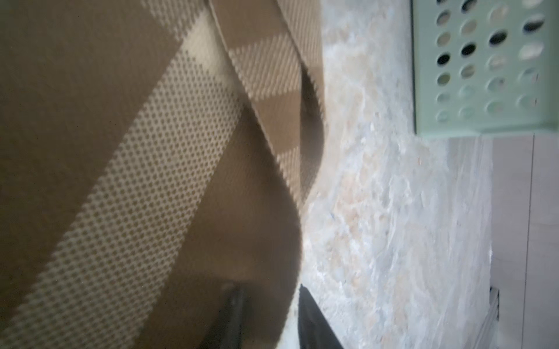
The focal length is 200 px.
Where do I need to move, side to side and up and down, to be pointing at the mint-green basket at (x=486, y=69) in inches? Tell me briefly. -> You'd go 7 inches to the right and 4 inches up.
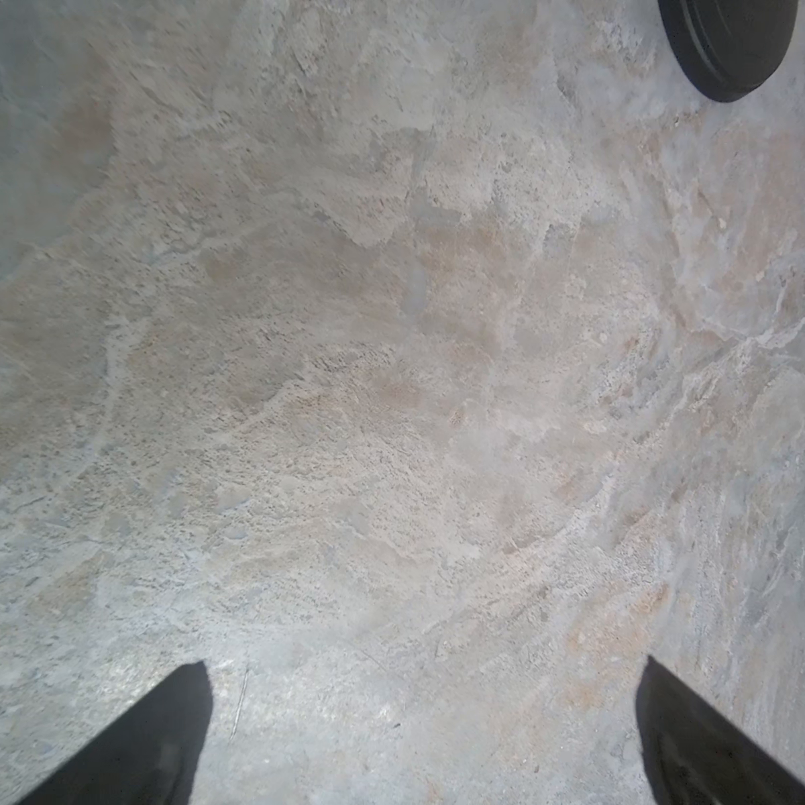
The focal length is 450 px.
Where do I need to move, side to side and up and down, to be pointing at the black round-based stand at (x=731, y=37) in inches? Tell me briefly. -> You'd go 6 inches to the right and 6 inches up.
